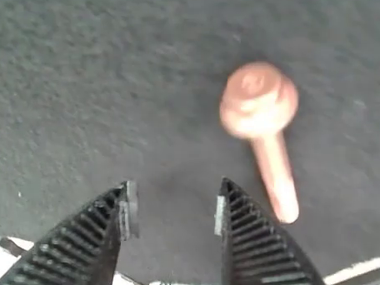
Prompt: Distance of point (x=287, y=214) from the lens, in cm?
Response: 14.2 centimetres

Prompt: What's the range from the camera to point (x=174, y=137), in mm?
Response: 127 millimetres

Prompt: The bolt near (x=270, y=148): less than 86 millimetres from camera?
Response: No

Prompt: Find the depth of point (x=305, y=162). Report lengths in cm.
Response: 12.4 centimetres

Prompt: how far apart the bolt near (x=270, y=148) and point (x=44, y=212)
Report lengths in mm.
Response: 122 millimetres

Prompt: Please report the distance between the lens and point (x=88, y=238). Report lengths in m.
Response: 0.099 metres

